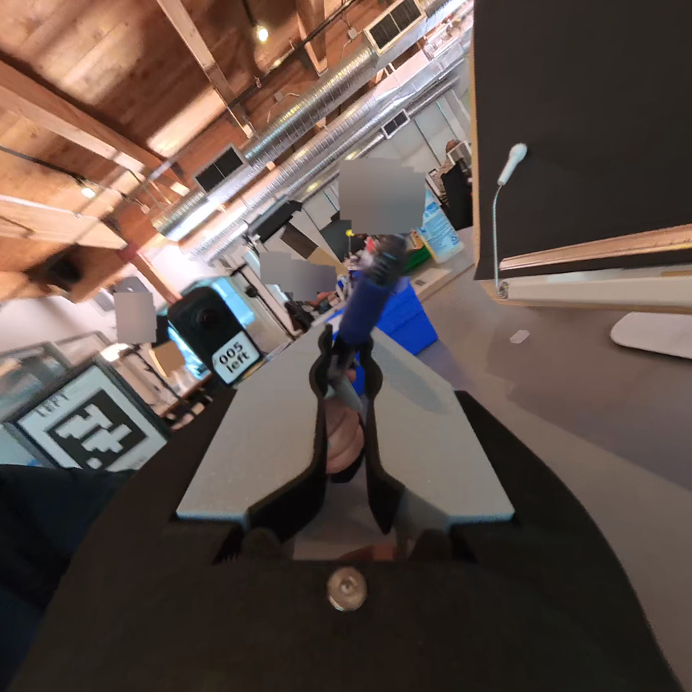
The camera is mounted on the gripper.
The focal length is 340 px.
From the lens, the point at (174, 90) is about 146.3 inches away.
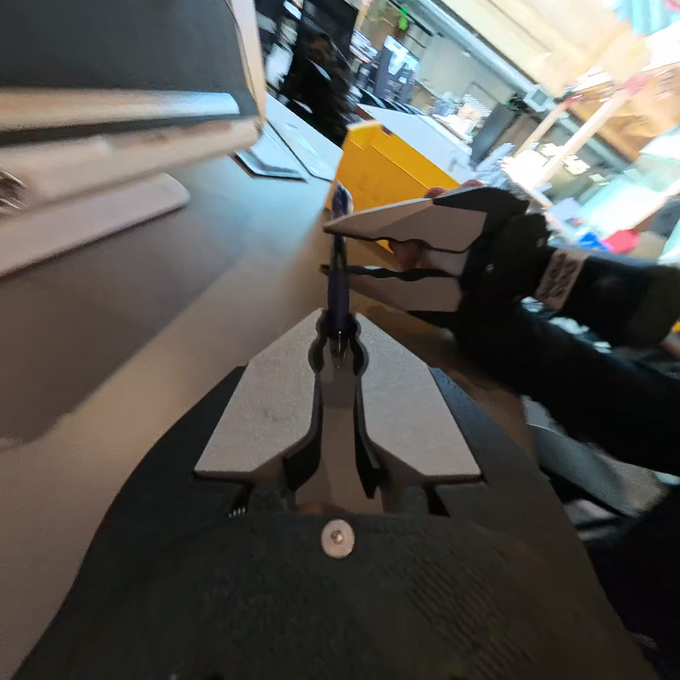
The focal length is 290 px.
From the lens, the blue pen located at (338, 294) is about 5.7 inches away.
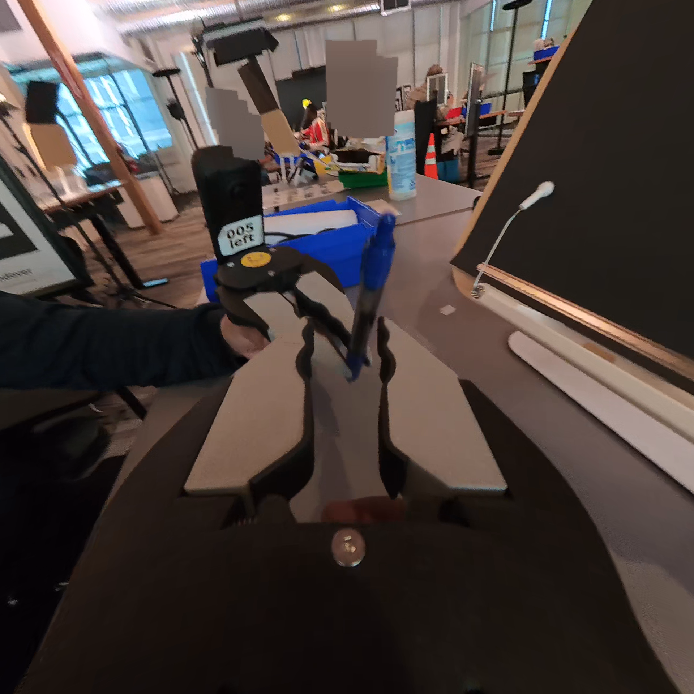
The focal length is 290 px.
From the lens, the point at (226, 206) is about 8.6 inches away.
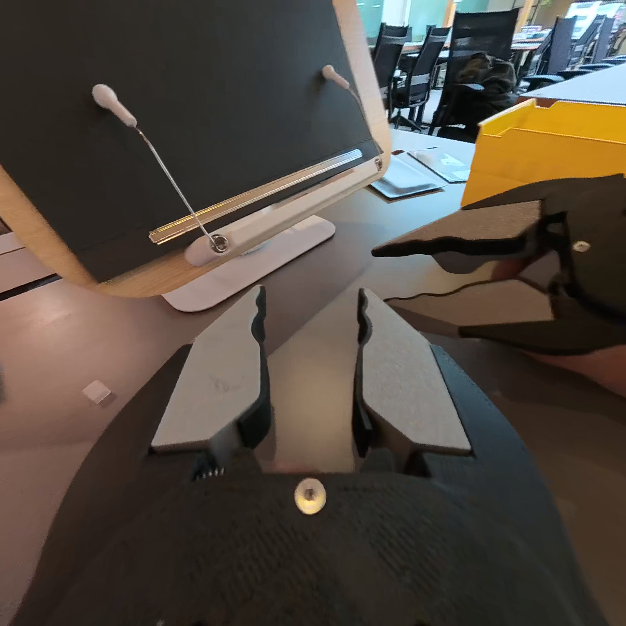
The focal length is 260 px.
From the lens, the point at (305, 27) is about 8.7 inches away.
